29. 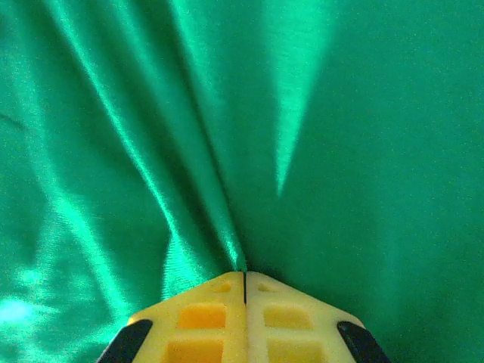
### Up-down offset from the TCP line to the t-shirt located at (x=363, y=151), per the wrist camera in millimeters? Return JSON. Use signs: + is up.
{"up_mm": 42}

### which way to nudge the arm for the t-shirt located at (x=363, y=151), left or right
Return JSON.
{"value": "right"}

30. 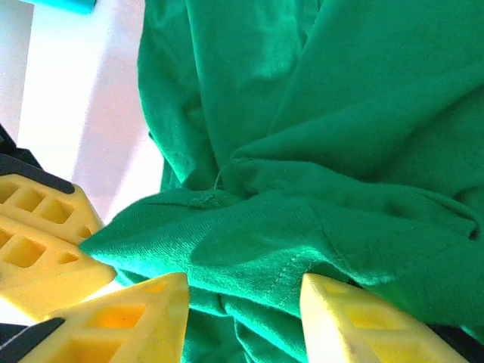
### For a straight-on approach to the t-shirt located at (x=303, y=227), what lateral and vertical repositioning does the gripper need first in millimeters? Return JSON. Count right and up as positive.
{"right_mm": 17, "up_mm": 21}

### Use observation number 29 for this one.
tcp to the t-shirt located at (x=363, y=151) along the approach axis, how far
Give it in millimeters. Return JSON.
{"value_mm": 10}

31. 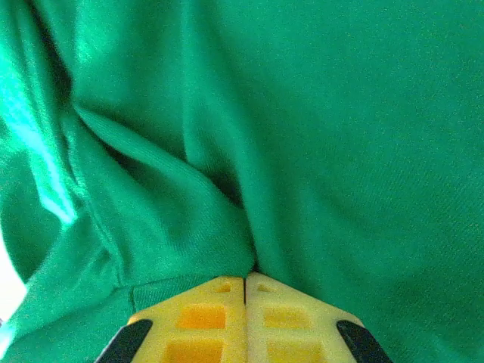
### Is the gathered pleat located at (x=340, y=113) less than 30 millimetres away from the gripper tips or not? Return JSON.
{"value": false}

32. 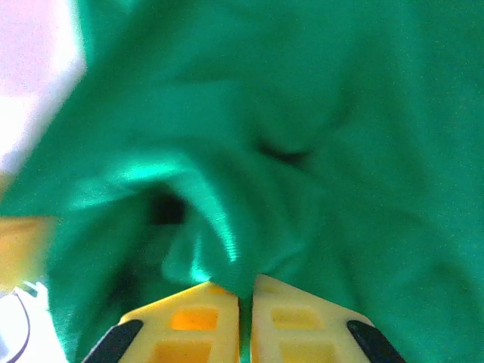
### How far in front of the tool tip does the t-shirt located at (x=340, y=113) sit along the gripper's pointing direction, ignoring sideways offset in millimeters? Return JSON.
{"value_mm": 50}

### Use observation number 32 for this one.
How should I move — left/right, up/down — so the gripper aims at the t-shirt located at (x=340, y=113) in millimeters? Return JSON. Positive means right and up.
{"right_mm": 38, "up_mm": 43}

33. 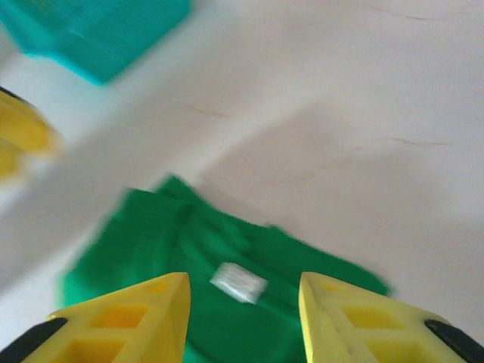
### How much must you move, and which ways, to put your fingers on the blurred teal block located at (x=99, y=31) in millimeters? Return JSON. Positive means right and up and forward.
{"right_mm": -179, "up_mm": 75, "forward_mm": 338}

